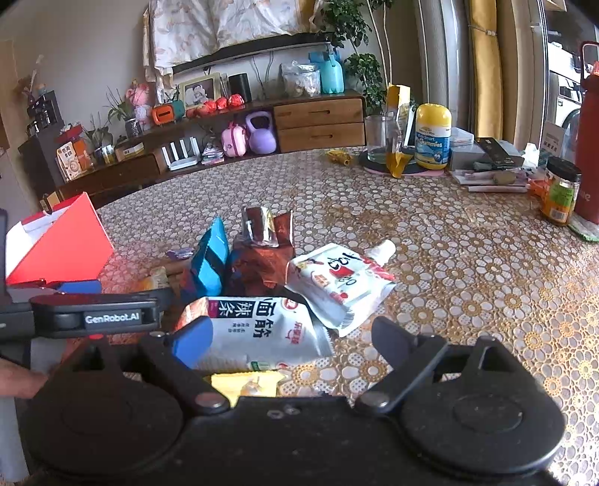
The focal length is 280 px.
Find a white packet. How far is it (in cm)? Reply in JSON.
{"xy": [341, 286], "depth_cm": 20.5}
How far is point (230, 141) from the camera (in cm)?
154.1
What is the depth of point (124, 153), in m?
1.61
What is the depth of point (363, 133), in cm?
143.3
